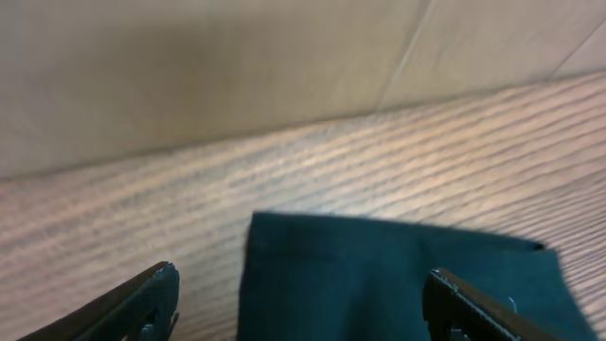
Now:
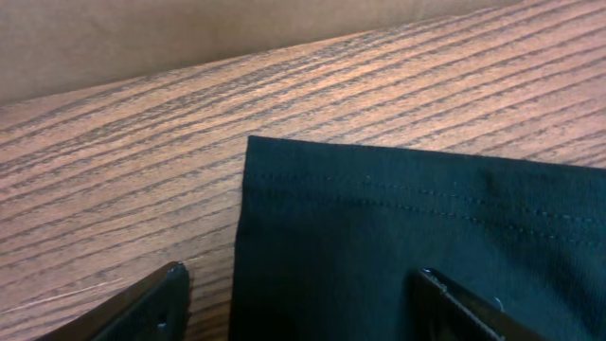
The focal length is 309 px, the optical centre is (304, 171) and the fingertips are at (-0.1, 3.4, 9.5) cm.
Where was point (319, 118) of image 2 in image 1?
[303, 191]
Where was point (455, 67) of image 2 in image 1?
[404, 152]
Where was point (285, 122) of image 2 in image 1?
[278, 194]
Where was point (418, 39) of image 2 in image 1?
[377, 129]
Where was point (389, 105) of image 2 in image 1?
[356, 181]
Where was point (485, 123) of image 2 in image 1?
[425, 197]
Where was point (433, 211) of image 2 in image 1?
[384, 265]
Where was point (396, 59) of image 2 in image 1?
[361, 145]
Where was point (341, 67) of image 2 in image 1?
[320, 150]
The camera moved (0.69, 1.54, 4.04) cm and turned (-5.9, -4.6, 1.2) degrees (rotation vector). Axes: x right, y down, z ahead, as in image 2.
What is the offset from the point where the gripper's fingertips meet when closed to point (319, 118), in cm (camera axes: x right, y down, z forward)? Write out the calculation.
In image 1: (303, 191)
Lens distortion: small
Corrected for the turn = (303, 191) rotated by (5.9, 4.6, -1.2) degrees = (328, 159)
Disparity in y = 159 - 118 = 41 px
Pixels from centre = 159 - 171 = -12 px
Depth = (focal length * move down - pixels from centre * move ahead) / disparity = (309 * 1.54 - (-12) * 4.04) / 41 = (475.86 - (-48.48)) / 41 = 524.34 / 41 = 12.8 cm
Right of the camera = (x - centre x) * depth / focal length = (319 - 304) * 12.8 / 309 = 0.6 cm
Down from the camera = (y - centre y) * depth / focal length = (118 - 171) * 12.8 / 309 = -2.2 cm
From the fingertips = (right, down, depth) - fingertips = (0.6, -2.2, 12.8) - (-0.1, 3.4, 9.5) = (0.7, -5.6, 3.3) cm
Between the fingers? no
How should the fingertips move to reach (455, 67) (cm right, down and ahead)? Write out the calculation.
In image 1: (404, 152)
Lens distortion: small
Corrected for the turn = (404, 152) rotated by (5.9, 4.6, -1.2) degrees = (433, 116)
Disparity in y = 116 - 67 = 49 px
Pixels from centre = 116 - 171 = -55 px
Depth = (focal length * move down - pixels from centre * move ahead) / disparity = (309 * 1.54 - (-55) * 4.04) / 49 = (475.86 - (-222.2)) / 49 = 698.06 / 49 = 14.2 cm
Right of the camera ~ 7.1 cm
Down from the camera ~ -4.8 cm
From the fingertips = (right, down, depth) - fingertips = (7.1, -4.8, 14.2) - (-0.1, 3.4, 9.5) = (7.2, -8.2, 4.7) cm
Between the fingers? no
